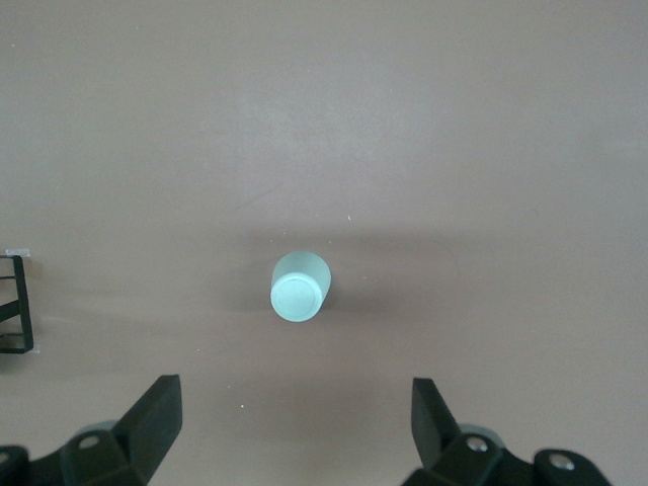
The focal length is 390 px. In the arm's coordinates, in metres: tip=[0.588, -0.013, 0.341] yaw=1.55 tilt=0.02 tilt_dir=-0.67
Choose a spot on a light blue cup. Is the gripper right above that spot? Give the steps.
Light blue cup: pixel (300, 275)
Where the gripper would land: (319, 254)
Gap right in the picture ≈ -0.019 m
Gap up in the picture ≈ -0.009 m
Picture right, in the arm's axes = (cos(yaw), sin(yaw)) = (cos(1.55), sin(1.55)) = (0.021, 1.000)
Picture up, in the arm's axes = (-sin(yaw), cos(yaw)) = (-1.000, 0.021)
Move = gap right · picture right + gap up · picture up = -0.019 · (0.021, 1.000) + (-0.009) · (-1.000, 0.021) = (0.009, -0.019) m
New position = tip + move = (0.588, -0.013) + (0.009, -0.019) = (0.597, -0.032) m
Length of the move = √(0.009² + (-0.019)²) = 0.021 m
Lined up (within 0.02 m)? 0.021 ≥ 0.02, so no
